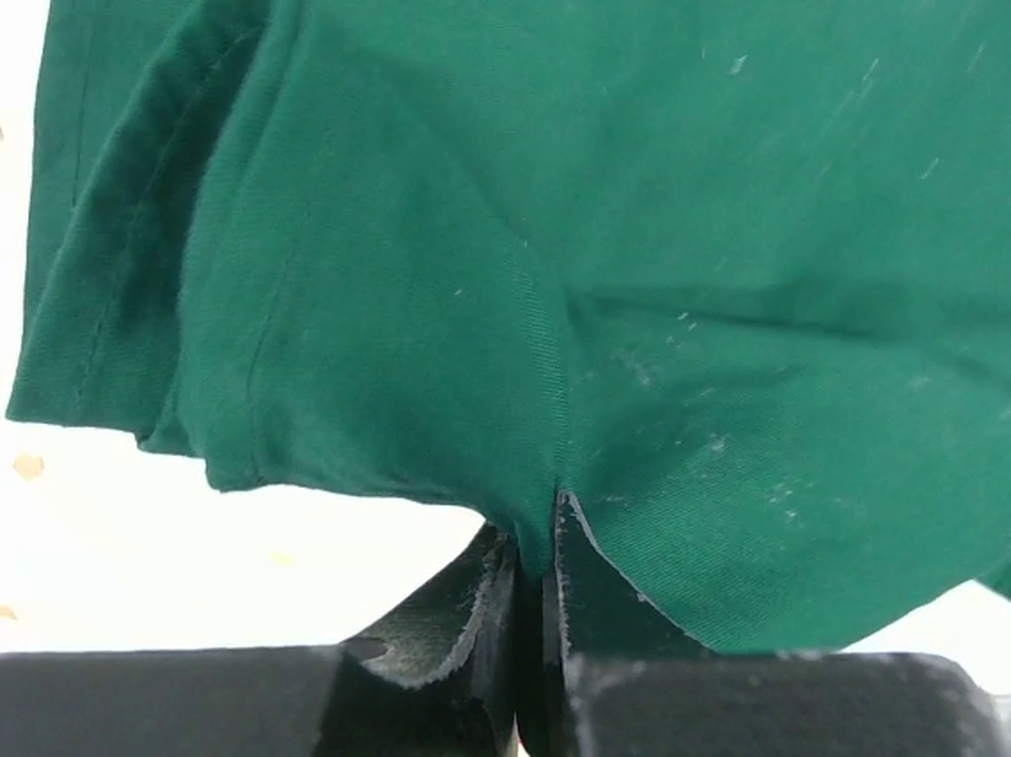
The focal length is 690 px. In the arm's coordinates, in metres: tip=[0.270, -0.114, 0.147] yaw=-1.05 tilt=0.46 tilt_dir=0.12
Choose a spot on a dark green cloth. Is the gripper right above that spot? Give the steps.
Dark green cloth: pixel (738, 249)
Going straight down, the gripper lands at: (535, 477)
Gap right in the image ≈ 0.075 m
Gap up in the image ≈ 0.033 m
Image right, in the arm's axes = (cos(yaw), sin(yaw)) = (cos(-1.05), sin(-1.05)) = (0.498, -0.867)
Image up, in the arm's axes = (-sin(yaw), cos(yaw)) = (0.867, 0.498)
Move = gap right * image right + gap up * image up = 0.075 * (0.498, -0.867) + 0.033 * (0.867, 0.498) = (0.066, -0.049) m
Goal = tip + move = (0.270, -0.114) + (0.066, -0.049) = (0.336, -0.163) m
Length of the move = sqrt(0.066^2 + (-0.049)^2) = 0.082 m
Lined up (within 0.02 m)? 0.082 >= 0.02, so no
